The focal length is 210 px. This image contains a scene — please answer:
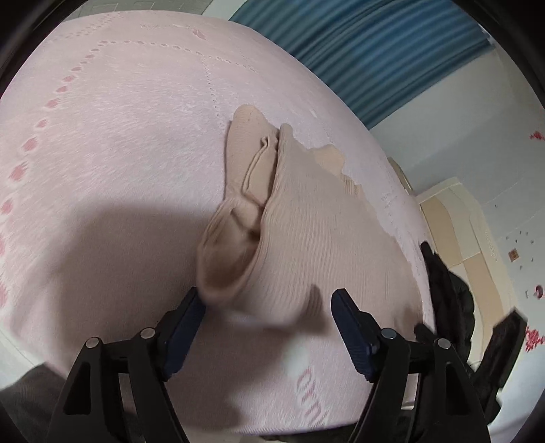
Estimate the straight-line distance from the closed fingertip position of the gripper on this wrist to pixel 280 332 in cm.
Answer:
3.6

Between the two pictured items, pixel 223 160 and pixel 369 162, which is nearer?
pixel 223 160

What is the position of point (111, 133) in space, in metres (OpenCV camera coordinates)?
(-0.119, -0.078, 0.111)

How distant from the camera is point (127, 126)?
123 millimetres

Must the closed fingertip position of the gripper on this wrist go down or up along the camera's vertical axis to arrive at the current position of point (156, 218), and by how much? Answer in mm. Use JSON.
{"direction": "up", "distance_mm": 46}

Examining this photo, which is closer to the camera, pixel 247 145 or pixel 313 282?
pixel 313 282

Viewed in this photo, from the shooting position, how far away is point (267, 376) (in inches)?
4.62

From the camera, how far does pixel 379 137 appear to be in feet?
6.31

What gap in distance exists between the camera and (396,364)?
52 mm

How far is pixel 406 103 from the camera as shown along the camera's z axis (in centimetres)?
150.6

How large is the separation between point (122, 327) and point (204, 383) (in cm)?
5.3

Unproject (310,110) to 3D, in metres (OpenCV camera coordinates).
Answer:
(0.106, -0.327, 0.469)

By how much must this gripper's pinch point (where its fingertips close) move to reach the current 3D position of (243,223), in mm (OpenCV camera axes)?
(-17, -44, 13)

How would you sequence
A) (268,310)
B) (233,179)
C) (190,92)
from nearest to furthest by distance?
(268,310) < (233,179) < (190,92)

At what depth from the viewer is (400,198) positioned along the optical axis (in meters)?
0.87

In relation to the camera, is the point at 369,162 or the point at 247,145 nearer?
the point at 247,145

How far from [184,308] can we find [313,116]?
52.6 centimetres

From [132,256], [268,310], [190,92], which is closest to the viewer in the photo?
[132,256]

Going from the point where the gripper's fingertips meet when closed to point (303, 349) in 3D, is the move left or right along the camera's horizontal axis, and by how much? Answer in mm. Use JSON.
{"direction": "right", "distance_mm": 27}

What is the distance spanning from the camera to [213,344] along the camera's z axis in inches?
4.18

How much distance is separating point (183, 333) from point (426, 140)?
2.75 metres

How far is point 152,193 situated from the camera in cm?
11.9

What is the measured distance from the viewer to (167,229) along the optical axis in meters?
0.12

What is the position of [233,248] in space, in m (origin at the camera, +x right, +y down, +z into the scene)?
(-0.022, 0.008, 0.131)

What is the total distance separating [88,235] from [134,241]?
0.03m

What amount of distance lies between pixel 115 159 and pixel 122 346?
0.12 meters

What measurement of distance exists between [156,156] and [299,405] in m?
0.22
